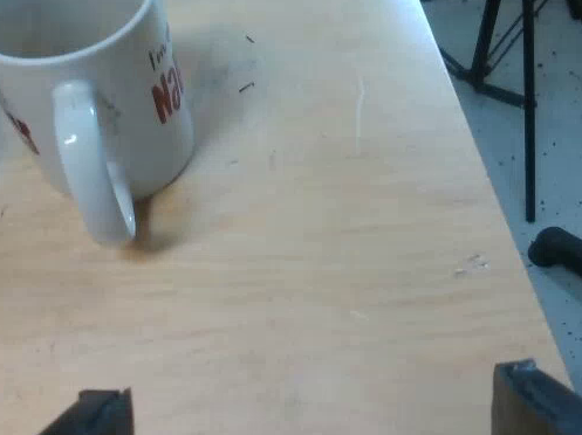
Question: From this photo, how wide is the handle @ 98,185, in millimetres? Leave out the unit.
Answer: 18

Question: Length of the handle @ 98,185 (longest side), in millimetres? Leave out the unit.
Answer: 68

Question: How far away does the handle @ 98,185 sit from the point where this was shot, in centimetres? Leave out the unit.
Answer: 27.9

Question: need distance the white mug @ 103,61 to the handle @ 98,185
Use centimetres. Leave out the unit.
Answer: 4.9

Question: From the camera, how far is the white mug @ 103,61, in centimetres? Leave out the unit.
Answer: 28.2

